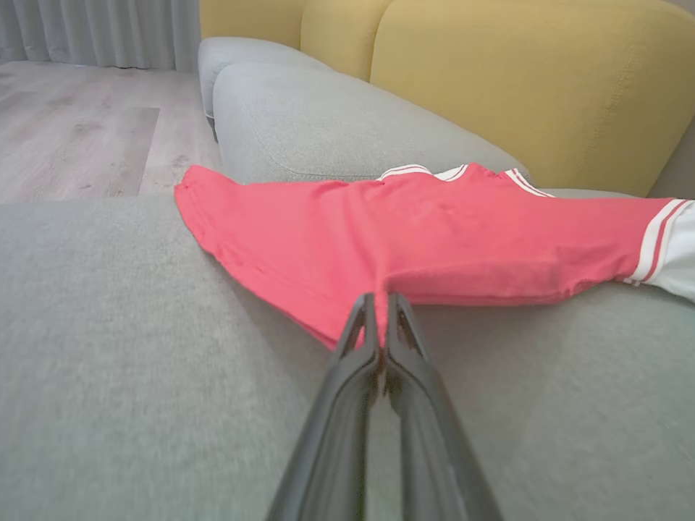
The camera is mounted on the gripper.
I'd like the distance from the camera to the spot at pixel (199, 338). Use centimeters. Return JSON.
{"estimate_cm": 18.3}
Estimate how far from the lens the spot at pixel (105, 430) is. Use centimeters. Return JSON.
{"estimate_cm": 14.1}
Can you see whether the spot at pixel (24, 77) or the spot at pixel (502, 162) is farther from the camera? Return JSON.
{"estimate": "spot at pixel (24, 77)"}
